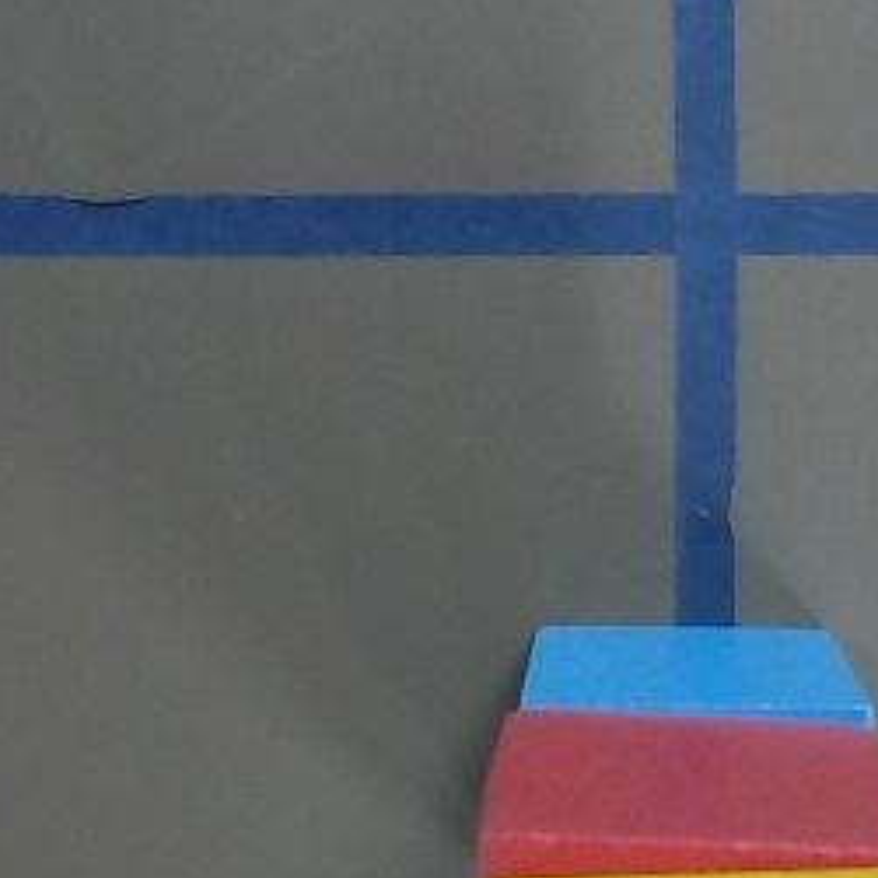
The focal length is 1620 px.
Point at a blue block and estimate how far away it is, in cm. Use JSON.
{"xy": [596, 669], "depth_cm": 24.0}
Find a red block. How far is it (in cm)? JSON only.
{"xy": [596, 792], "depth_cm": 18.9}
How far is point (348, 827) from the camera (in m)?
0.269
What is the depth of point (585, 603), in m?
0.267
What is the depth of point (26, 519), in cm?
26.4
